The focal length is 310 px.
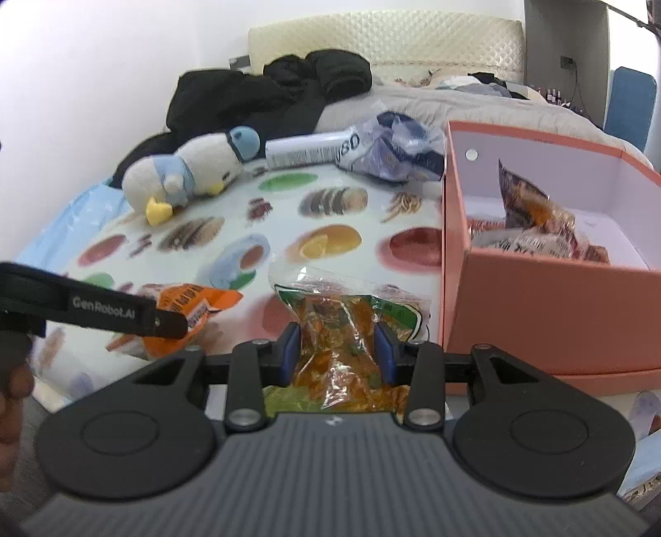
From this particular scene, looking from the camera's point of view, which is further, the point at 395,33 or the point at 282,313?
the point at 395,33

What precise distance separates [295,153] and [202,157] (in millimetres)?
180

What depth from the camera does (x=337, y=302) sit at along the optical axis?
5.71 inches

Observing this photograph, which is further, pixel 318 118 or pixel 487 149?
pixel 318 118

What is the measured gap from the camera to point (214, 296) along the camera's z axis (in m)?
0.225

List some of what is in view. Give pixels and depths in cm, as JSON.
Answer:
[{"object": "green-edged pack", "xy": [343, 331], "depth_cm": 13.6}, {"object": "box", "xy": [537, 314], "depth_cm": 12.7}, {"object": "plush bird", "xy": [186, 174], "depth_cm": 44.8}]

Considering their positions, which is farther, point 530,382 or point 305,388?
point 305,388

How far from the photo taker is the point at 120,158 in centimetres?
125.7

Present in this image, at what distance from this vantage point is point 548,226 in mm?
182

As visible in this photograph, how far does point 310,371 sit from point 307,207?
33.1cm

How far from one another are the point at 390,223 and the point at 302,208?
0.131m

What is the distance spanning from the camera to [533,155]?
13.93 inches

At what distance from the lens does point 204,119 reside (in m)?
0.643

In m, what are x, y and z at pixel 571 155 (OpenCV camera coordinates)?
(0.342, -0.146, 0.328)

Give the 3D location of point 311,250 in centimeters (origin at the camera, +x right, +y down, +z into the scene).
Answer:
(-2.8, -0.6, 35.1)

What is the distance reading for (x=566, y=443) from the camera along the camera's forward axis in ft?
0.125

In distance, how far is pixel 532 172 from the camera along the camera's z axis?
36.8 centimetres

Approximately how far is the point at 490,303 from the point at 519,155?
33.8 centimetres
